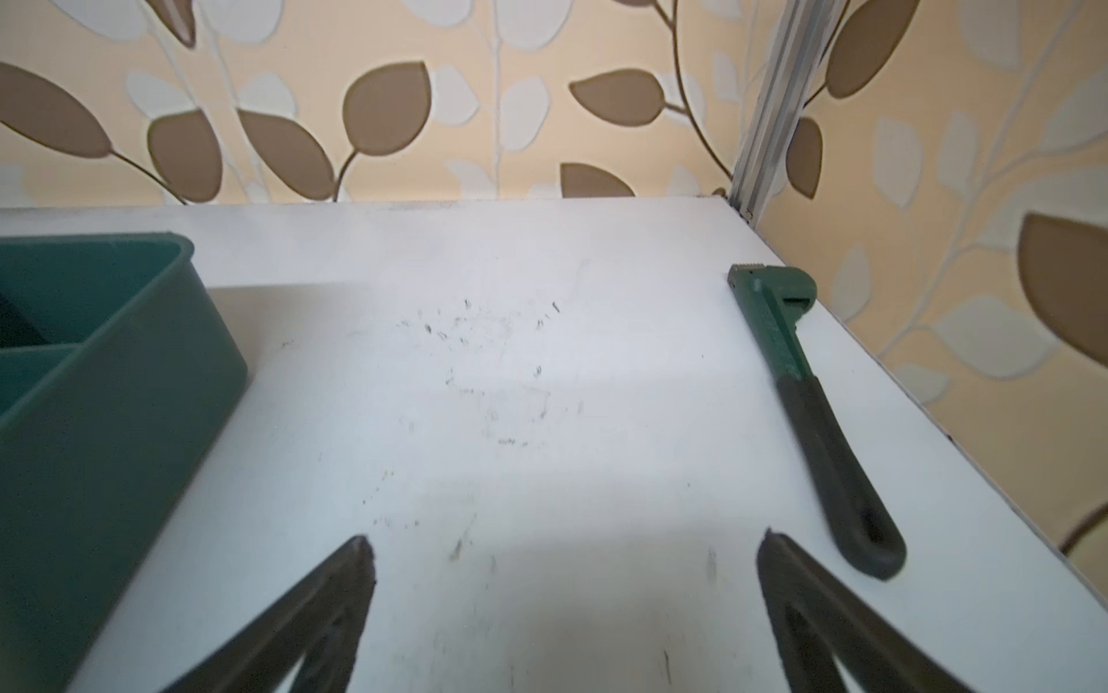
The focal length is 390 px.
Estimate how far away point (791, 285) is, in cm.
30.2
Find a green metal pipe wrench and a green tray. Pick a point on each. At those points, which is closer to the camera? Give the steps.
Green metal pipe wrench: at (775, 292), depth ≈ 29.7 cm
Green tray: at (121, 359), depth ≈ 15.4 cm
Depths: 15.4 < 29.7
Closer: green tray
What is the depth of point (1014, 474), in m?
0.258
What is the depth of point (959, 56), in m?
0.283
